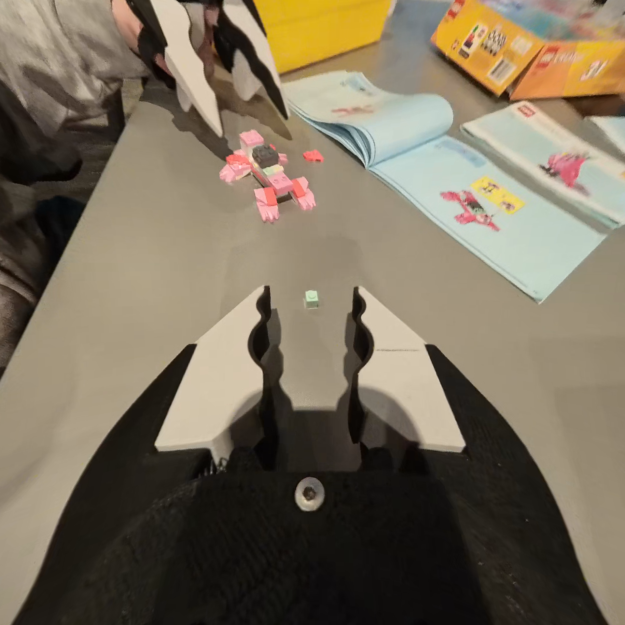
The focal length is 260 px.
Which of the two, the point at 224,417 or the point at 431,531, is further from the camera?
the point at 224,417

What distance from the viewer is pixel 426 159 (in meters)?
0.281

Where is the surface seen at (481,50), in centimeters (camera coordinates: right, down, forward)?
(23.9, -37.1, 37.1)

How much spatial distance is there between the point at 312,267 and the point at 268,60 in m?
0.206

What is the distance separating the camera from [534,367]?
0.576 feet

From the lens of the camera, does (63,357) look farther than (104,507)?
Yes

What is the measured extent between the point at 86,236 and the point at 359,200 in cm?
22.5

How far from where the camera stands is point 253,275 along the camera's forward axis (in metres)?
0.195

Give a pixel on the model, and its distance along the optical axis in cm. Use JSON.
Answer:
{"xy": [267, 175], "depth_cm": 22.3}

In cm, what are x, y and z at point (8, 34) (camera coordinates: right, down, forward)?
(-27.8, -25.4, 24.0)

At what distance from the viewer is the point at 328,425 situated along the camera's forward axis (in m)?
0.149

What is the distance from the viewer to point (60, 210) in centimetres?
32.8

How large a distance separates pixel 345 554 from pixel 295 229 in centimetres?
21.0

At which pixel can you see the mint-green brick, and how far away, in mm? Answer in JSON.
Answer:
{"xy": [311, 299], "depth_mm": 178}

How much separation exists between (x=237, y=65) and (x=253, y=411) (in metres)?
0.336

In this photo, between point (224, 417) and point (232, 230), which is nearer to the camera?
point (224, 417)

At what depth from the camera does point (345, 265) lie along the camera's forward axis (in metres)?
0.206

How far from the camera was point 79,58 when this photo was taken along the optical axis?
262 mm

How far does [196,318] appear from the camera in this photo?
17.4 centimetres
